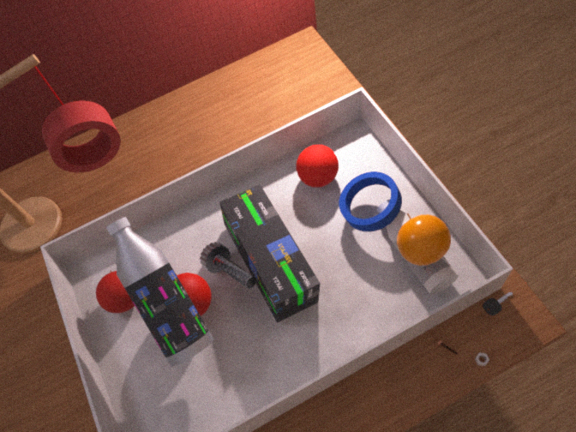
Of the bottle at 159,296 and the bolt at 220,261, the camera is farther from the bolt.
Ranking the spot at 445,197 and the spot at 272,10 by depth, the farther comes out as the spot at 272,10.
The distance separating the box at 270,253 and the bottle at 159,296 is roughly seven inches.
The image puts the box at 270,253 at a depth of thirty-two inches.
The range from the camera to the spot at 136,314 is thirty-four inches.
Looking at the spot at 451,177 and the spot at 58,275, the one further back is the spot at 451,177.
Looking at the spot at 212,187 and the spot at 408,111, what sits nearer the lens is the spot at 212,187.
